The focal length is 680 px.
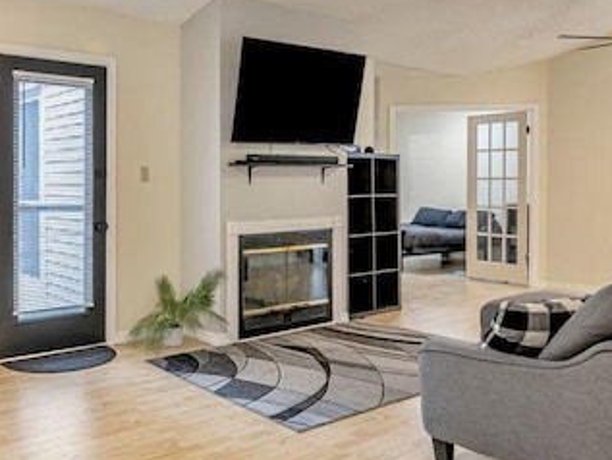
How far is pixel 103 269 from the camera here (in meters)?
4.89

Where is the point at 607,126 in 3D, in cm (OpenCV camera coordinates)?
(312, -109, 769)

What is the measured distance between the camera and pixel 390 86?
8.30m

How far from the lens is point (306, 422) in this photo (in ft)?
11.4

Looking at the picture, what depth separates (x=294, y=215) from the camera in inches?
221

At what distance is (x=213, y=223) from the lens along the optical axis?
5080mm

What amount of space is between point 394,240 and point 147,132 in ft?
9.04

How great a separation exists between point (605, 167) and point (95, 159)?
5.51 meters

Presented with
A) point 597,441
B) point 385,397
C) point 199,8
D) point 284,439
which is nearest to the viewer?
point 597,441

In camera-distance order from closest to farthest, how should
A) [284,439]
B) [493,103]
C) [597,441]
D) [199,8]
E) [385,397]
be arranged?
[597,441]
[284,439]
[385,397]
[199,8]
[493,103]

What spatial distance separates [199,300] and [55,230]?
117cm

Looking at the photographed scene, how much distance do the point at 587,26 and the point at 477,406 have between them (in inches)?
215

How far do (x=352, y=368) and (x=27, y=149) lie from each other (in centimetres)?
263

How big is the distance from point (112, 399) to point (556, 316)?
2362 mm

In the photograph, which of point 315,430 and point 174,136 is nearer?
point 315,430

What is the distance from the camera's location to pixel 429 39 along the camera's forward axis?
264 inches

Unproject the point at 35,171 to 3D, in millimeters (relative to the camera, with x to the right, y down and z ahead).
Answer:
(-1869, -408, 4512)

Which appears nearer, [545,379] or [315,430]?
[545,379]

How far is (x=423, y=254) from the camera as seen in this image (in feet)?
32.3

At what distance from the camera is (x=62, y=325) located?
471 cm

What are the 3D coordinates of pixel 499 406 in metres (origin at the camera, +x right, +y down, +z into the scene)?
(0.72, 0.67, 2.70)

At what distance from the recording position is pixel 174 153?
5312 mm
